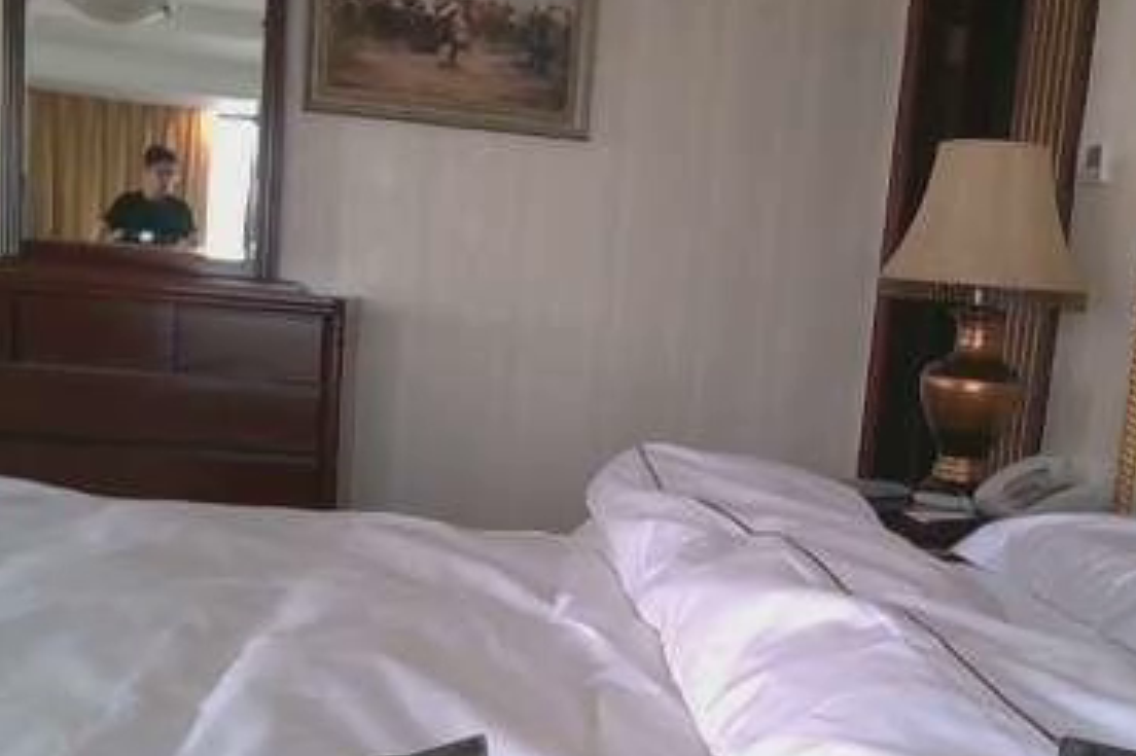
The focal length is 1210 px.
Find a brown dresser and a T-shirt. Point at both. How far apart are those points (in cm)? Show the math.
Brown dresser: at (91, 368), depth ~ 290.5 cm
T-shirt: at (146, 220), depth ~ 329.5 cm
Gap across the image ~ 44.7 cm
Depth gap = 329.5 - 290.5 = 39.0 cm
Straight-line distance = sqrt(gap across the image**2 + depth gap**2) = sqrt(44.7**2 + 39.0**2) = 59.3 cm
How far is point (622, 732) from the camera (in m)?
0.915
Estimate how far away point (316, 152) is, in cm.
338.4
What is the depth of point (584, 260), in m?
3.590
